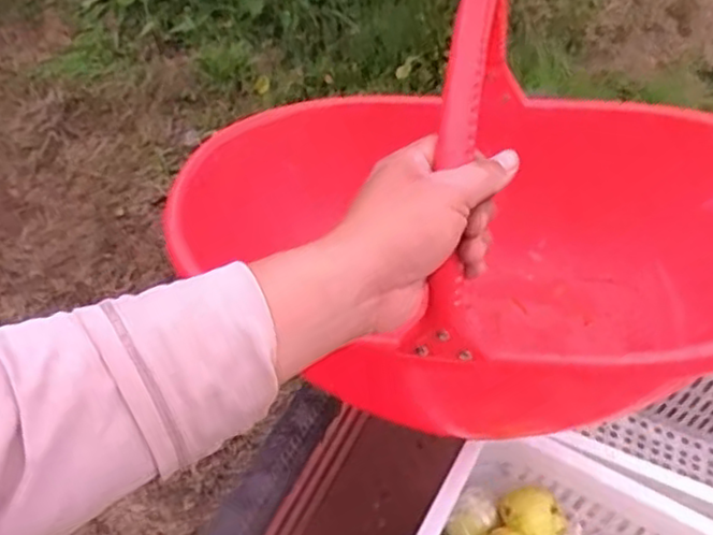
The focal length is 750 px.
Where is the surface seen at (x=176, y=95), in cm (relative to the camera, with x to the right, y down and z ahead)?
(-56.4, -53.5, 233.8)

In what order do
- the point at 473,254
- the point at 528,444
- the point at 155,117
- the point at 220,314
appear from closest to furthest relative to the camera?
the point at 220,314 → the point at 473,254 → the point at 528,444 → the point at 155,117

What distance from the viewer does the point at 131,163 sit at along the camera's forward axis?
7.240ft

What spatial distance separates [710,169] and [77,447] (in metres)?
0.581

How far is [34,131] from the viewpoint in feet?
7.455

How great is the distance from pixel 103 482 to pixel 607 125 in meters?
0.558

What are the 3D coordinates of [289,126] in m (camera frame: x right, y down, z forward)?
(-0.067, -0.138, 0.744)

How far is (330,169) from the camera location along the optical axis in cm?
75.2

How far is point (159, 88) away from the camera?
7.684 feet

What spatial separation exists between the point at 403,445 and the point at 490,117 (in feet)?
1.784

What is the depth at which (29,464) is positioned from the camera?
0.333 m

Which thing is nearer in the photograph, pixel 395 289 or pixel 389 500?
pixel 395 289

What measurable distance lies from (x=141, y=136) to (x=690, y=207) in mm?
1833

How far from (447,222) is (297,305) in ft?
0.310

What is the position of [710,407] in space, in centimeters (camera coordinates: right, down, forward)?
(52.3, 21.0, 113.5)

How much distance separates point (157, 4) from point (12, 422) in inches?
101.13

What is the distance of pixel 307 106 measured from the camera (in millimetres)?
755

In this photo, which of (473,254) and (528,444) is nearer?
(473,254)

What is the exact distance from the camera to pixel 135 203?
7.063 feet

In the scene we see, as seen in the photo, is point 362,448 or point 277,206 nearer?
point 277,206

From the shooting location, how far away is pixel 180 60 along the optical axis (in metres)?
2.548

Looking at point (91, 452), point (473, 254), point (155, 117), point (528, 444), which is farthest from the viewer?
point (155, 117)

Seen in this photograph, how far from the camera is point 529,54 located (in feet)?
7.746
